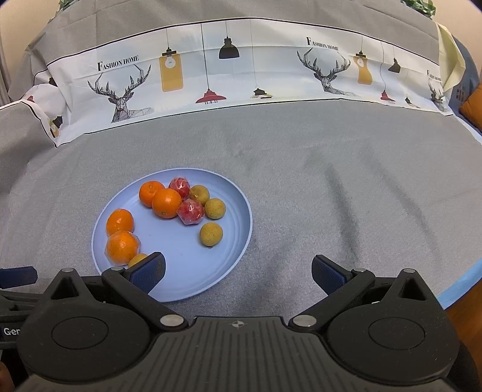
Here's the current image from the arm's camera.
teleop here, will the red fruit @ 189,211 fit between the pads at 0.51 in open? no
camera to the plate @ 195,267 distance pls 9.2 in
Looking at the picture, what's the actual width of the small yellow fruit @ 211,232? 1.0 in
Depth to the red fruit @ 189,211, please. 10.2 in
